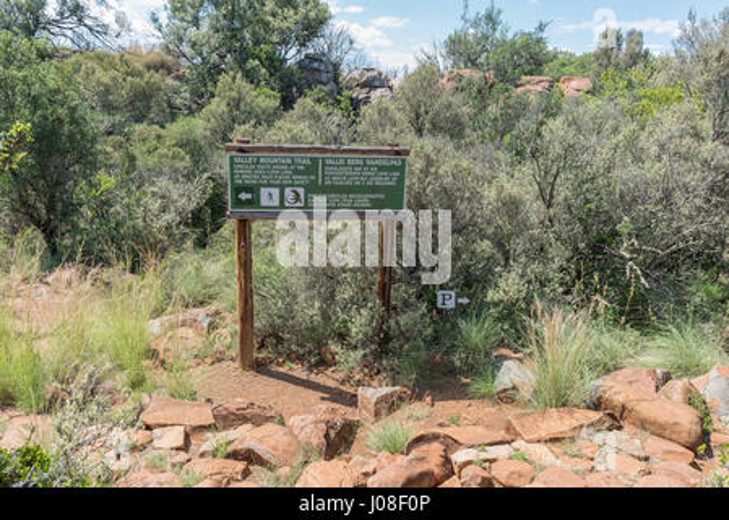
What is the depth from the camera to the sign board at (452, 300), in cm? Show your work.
Edges: (436, 300), (470, 300)
Actual span across the line of sight ≈ 33.5 cm
Apparent span = 470 − 436 = 34 px
Focal length ≈ 500 px
Depth = focal length × actual span / apparent span = 500 × 33.5 / 34 = 492.6 cm
